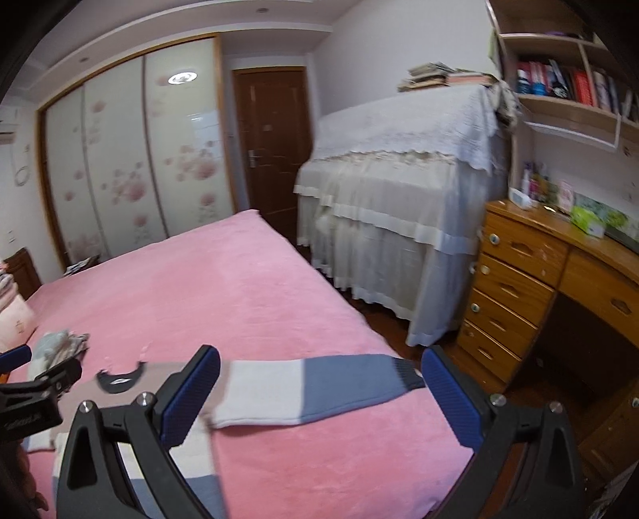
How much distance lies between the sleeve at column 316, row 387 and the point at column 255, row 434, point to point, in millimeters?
134 millimetres
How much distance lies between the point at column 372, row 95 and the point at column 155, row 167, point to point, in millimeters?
2028 millimetres
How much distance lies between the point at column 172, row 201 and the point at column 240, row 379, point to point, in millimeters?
2118 millimetres
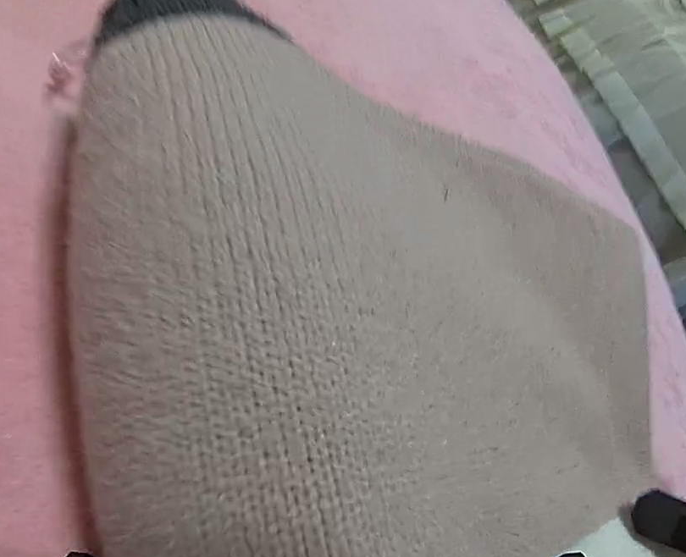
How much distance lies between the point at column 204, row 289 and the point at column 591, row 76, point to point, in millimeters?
1242 millimetres
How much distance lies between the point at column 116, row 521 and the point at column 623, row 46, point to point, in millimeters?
1321 millimetres
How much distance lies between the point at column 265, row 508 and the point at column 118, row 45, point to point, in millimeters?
117 millimetres
